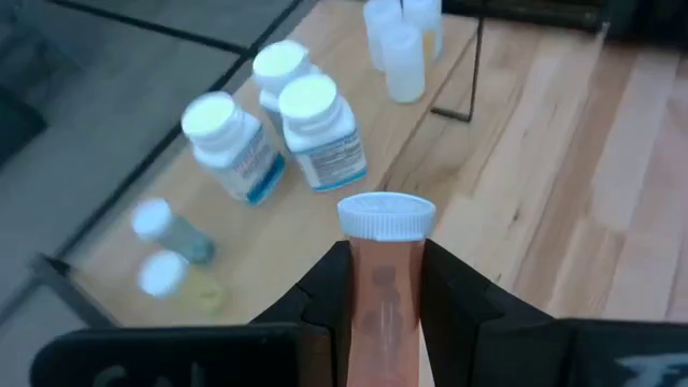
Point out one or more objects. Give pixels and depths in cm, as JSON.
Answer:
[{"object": "white bottles", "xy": [312, 128], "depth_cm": 22.2}, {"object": "orange bottle", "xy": [384, 263], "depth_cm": 9.2}, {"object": "shelf", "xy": [321, 232], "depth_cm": 26.5}]

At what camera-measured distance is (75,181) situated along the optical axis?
6.403 feet

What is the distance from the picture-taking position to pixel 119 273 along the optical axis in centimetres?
28.3

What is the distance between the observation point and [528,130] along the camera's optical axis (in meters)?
0.445

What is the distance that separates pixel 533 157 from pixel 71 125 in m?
2.761

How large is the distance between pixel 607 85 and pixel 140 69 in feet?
9.013

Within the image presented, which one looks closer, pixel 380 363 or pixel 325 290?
pixel 325 290

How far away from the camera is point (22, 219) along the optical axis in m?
1.881

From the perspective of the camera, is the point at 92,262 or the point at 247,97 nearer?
the point at 92,262

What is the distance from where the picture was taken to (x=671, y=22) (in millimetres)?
445

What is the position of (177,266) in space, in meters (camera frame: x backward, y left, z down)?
(-0.208, 0.102, 0.041)

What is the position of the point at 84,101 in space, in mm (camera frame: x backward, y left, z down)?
(-2350, 1792, -654)

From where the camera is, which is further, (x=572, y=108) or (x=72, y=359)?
(x=572, y=108)

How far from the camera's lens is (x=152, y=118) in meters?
2.090

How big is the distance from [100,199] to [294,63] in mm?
2031

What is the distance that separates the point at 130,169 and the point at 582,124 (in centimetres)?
207.9

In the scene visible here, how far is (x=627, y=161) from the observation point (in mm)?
396

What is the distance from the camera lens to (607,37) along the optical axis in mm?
488
